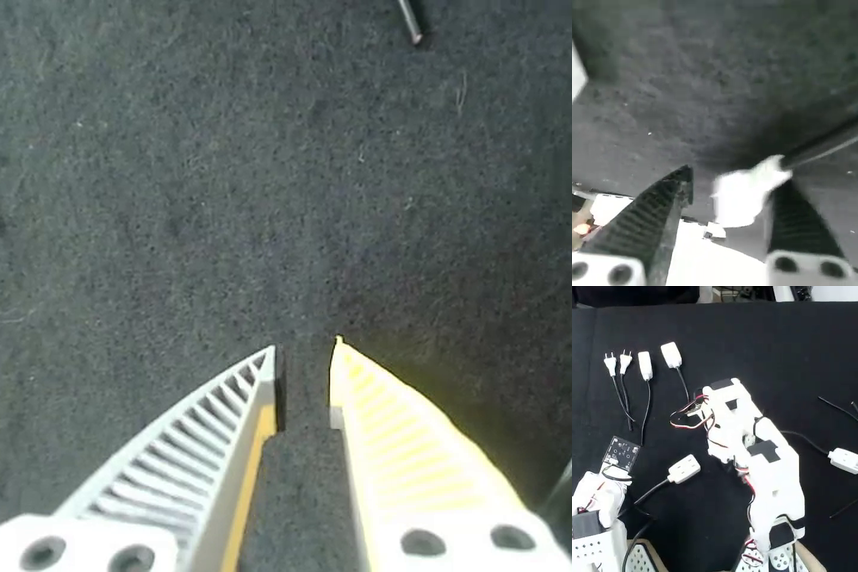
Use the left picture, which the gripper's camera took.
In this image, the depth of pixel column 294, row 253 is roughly 5.6 inches.
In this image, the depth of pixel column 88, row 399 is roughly 6.5 inches.
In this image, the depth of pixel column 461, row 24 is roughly 5.0 inches.
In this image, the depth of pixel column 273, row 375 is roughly 4.5 inches.
